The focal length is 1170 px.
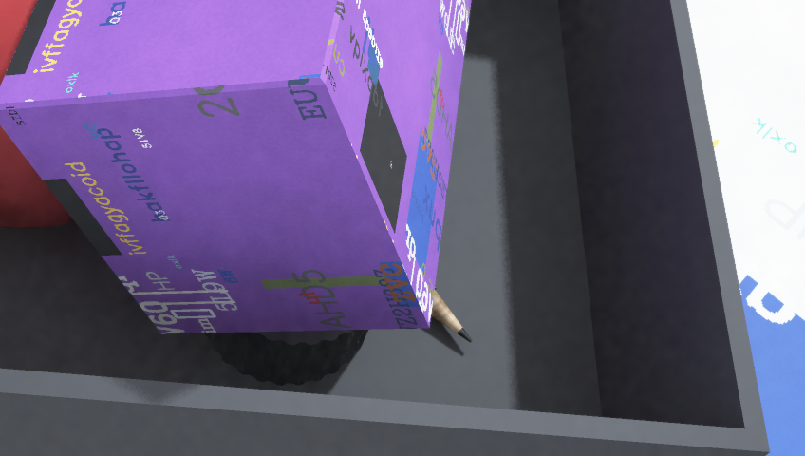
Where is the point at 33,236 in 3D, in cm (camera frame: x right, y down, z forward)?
(-9.5, 0.2, 30.2)

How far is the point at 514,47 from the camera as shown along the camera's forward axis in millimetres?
373

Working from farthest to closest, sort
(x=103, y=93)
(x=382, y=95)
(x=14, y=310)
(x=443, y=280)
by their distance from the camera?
(x=443, y=280) → (x=14, y=310) → (x=382, y=95) → (x=103, y=93)

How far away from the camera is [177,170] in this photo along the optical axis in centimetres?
21.3

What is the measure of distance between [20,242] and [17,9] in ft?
0.25

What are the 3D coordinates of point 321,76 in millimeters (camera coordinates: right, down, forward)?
(-13, -25, 189)

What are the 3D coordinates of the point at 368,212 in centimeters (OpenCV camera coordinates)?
(-0.6, -0.3, 21.6)

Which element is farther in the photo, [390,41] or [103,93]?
[390,41]

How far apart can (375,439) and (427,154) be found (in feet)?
0.21

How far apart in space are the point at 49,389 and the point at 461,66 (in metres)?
0.13

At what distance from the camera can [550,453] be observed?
0.23 metres

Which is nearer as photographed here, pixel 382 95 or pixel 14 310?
pixel 382 95

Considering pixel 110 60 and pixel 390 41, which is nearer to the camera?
pixel 110 60

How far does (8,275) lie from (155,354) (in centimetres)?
4.3

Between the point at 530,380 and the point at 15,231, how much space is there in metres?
0.14

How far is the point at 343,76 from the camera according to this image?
0.20 m

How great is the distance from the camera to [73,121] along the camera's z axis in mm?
205

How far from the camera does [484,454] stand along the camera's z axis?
231 mm

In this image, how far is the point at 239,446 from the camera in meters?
0.23

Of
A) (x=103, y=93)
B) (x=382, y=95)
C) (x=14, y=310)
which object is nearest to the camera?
(x=103, y=93)

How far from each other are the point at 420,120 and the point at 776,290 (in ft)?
0.50

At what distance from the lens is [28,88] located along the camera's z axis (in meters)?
0.20

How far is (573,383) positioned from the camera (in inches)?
12.31
